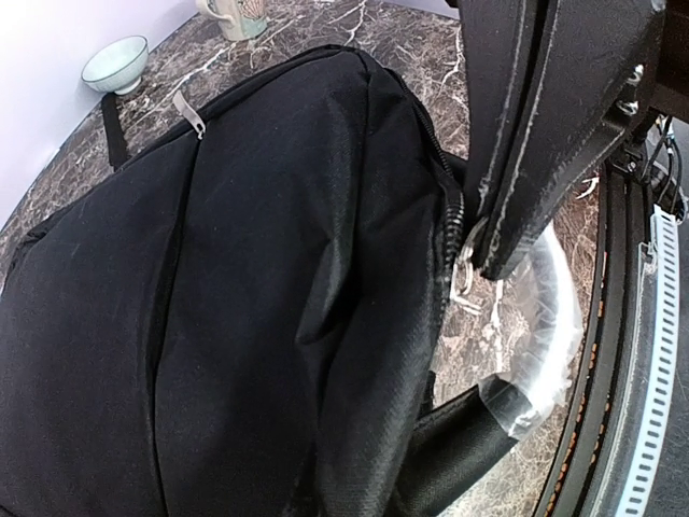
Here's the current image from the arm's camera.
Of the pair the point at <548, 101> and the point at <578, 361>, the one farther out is the point at <578, 361>.
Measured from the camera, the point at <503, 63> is 6.5 cm away.
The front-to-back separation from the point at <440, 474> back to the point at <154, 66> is 41.0 cm.
